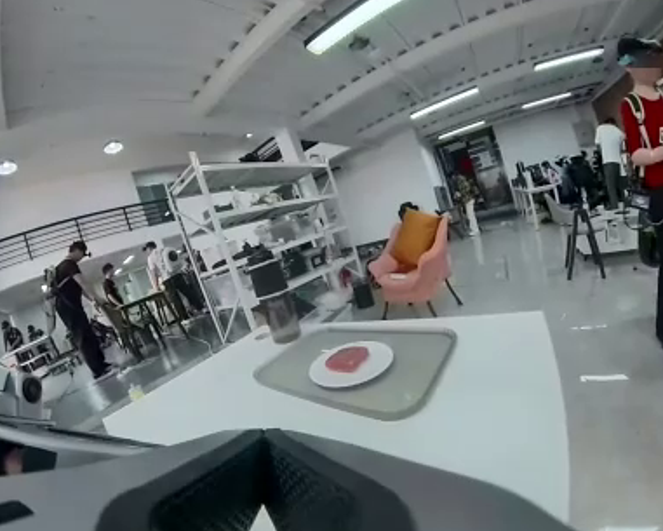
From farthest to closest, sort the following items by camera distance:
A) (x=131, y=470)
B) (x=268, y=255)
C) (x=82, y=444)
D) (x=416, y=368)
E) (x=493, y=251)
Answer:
(x=493, y=251) > (x=268, y=255) > (x=416, y=368) > (x=82, y=444) > (x=131, y=470)

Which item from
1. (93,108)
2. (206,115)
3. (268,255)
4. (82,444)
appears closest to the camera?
(82,444)

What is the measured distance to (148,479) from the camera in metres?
0.049

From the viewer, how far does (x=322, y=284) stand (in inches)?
158.23

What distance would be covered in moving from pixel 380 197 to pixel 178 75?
4.633 m

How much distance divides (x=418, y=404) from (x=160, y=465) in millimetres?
341

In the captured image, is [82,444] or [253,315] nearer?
[82,444]

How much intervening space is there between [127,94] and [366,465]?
312.7 cm

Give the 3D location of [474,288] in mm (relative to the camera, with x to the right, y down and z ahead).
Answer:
(1574, 218, 2848)

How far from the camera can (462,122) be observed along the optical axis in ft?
18.080

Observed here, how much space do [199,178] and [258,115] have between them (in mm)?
1949

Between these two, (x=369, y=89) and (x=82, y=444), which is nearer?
(x=82, y=444)

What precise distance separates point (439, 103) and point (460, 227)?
262.2cm

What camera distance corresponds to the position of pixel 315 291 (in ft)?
11.863

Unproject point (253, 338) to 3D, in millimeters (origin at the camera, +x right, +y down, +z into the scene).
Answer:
(-248, 235, 799)

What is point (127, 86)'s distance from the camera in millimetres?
1761

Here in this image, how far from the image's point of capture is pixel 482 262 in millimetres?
3633

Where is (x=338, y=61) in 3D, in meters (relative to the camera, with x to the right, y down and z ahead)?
(0.195, -2.522, 2.957)

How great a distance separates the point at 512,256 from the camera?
11.290ft

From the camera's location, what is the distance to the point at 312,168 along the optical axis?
325.7 cm

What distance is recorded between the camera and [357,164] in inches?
234.09

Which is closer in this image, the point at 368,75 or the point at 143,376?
the point at 143,376

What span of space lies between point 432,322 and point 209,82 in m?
3.033
